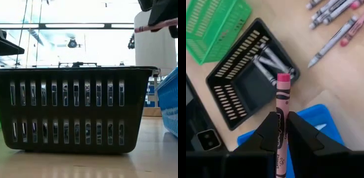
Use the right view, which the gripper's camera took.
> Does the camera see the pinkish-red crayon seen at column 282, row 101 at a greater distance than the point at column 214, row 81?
no
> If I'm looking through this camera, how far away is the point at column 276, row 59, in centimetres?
The camera is 25.4 cm from the point at column 276, row 59.
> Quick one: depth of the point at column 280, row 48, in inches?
8.6 in.
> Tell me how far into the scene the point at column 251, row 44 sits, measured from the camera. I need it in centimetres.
It's roughly 26.9 cm from the lens.
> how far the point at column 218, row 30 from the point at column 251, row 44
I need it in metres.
Close to 0.062 m.
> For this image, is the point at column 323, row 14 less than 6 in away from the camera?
no
